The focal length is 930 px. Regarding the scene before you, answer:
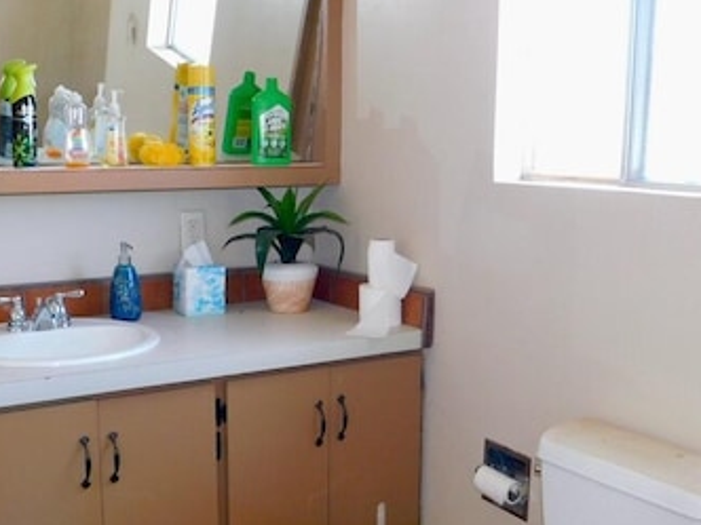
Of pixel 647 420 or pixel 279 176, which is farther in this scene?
pixel 279 176

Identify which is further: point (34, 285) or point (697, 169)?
point (34, 285)

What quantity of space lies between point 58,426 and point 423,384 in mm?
964

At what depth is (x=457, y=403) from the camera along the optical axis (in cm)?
234

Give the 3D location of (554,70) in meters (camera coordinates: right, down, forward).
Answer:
(0.46, -0.43, 2.15)

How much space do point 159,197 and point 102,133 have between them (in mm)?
297

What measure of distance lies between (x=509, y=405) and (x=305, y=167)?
2.88ft

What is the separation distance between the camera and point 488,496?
84.8 inches

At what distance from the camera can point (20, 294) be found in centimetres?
234

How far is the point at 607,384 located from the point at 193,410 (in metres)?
0.90

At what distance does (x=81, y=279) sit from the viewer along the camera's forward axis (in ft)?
8.02

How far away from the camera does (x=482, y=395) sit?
2259mm

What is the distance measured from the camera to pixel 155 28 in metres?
2.38

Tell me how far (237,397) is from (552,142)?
934 mm

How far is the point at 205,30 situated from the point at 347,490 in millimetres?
1264

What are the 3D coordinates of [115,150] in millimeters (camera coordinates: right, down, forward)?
(-598, -283, 2324)

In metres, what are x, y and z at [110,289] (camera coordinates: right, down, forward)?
(-0.65, 0.07, 2.46)

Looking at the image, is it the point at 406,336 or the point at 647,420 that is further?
the point at 406,336

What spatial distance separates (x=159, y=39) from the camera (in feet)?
7.87

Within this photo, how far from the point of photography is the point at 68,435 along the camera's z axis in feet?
6.30

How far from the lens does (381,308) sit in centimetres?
236
